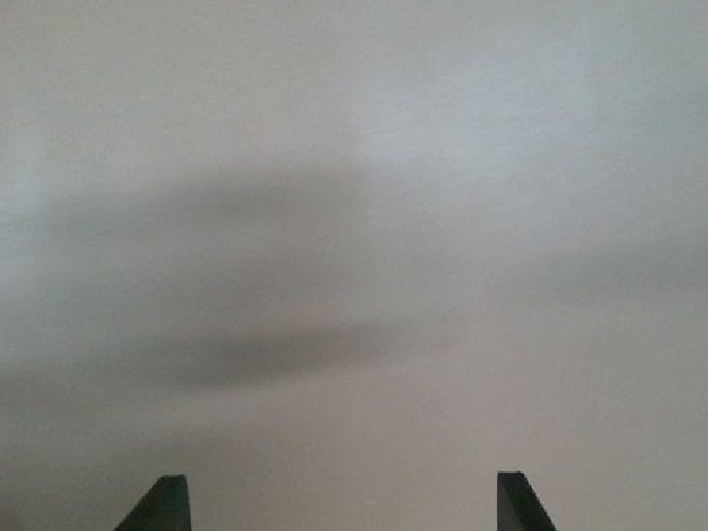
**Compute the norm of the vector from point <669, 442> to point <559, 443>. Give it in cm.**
They're about 8 cm apart.

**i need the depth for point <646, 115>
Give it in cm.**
About 32 cm from the camera.

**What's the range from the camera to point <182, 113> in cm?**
Close to 33 cm.

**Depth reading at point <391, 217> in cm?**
Looks like 34 cm.

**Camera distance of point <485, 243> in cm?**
Estimated at 34 cm.

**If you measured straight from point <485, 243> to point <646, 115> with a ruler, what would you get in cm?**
It's about 13 cm.

